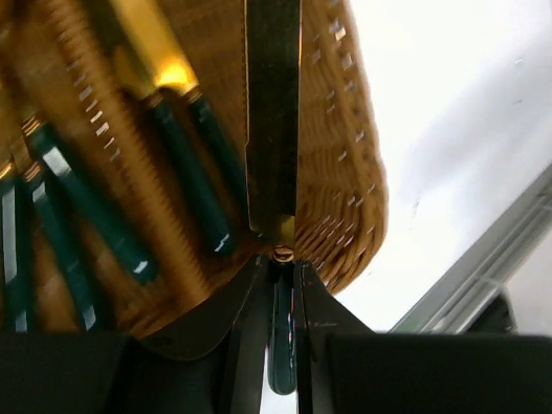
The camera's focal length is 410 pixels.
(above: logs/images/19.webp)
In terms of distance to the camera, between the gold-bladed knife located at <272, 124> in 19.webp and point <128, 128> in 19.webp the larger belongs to point <128, 128> in 19.webp.
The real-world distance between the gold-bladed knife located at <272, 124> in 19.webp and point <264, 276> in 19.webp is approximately 48 millimetres.
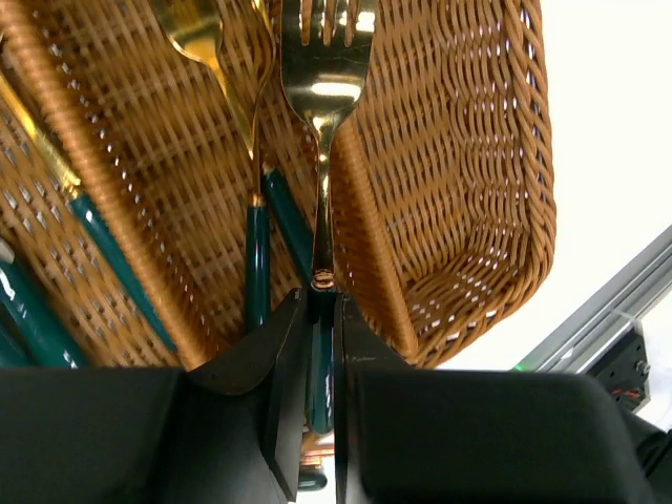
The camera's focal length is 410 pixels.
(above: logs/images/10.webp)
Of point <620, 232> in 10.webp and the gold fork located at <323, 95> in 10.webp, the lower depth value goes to the gold fork located at <323, 95> in 10.webp.
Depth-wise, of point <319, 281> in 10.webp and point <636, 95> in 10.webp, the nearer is point <319, 281> in 10.webp.
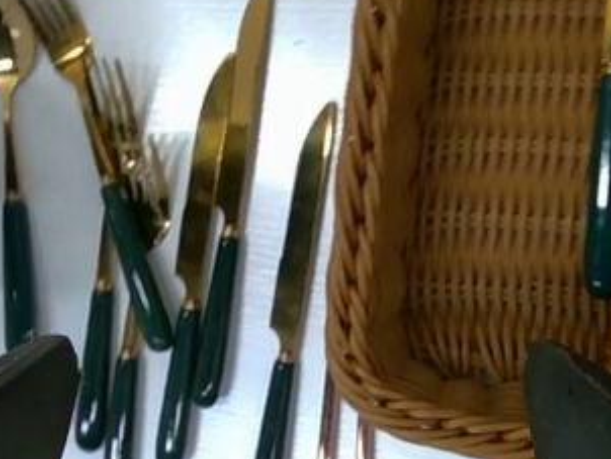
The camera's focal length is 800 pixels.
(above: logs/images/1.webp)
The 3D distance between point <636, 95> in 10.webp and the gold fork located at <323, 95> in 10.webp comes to 309 millimetres.
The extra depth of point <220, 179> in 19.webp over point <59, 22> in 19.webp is 84 millimetres.
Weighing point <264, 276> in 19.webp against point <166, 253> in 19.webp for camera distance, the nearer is point <264, 276> in 19.webp.
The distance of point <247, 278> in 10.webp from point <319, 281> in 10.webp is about 75 millimetres.
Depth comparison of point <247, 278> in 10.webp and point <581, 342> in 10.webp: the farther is point <581, 342> in 10.webp.
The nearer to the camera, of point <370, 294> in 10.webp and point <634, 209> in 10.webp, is point <370, 294> in 10.webp.
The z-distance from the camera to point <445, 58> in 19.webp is 297 millimetres.
